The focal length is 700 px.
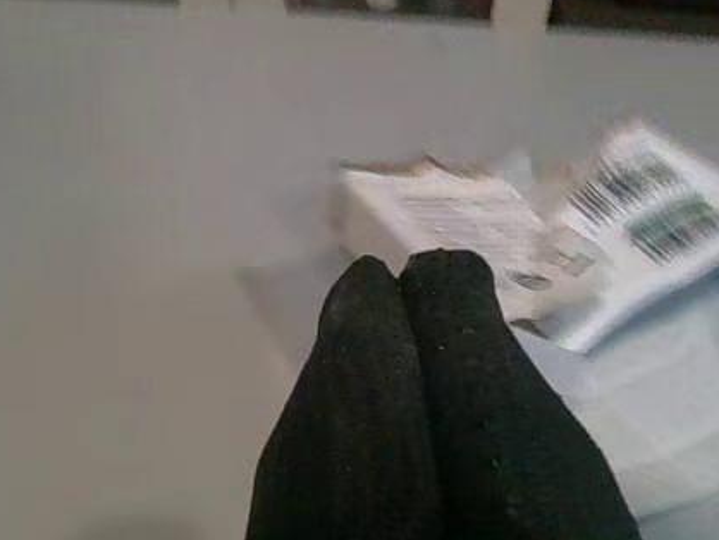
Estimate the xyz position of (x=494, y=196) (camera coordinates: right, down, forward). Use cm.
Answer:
(3.6, -1.9, 18.5)

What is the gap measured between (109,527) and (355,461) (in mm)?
96

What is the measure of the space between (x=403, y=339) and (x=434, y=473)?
18mm

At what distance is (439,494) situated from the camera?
0.062 metres

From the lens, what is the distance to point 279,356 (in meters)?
0.179

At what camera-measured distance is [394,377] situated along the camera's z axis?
7.0 cm

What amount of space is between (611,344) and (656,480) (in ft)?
0.124

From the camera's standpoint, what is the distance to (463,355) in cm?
7.3

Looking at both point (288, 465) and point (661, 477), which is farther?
point (661, 477)

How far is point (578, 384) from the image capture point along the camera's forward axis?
0.577 ft

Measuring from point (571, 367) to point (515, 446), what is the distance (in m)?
0.120

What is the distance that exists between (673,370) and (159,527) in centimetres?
13.0

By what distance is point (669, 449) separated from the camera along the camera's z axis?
16.5 centimetres

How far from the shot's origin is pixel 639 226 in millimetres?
176

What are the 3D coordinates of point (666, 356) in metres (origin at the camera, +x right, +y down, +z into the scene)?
(0.080, 0.023, 0.184)

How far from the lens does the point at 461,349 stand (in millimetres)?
74

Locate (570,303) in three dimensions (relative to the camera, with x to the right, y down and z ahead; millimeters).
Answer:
(48, 8, 159)

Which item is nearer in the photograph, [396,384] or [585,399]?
[396,384]

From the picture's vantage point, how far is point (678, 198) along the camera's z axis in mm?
180

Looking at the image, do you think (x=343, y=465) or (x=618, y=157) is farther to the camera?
(x=618, y=157)

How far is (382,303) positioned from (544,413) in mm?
25
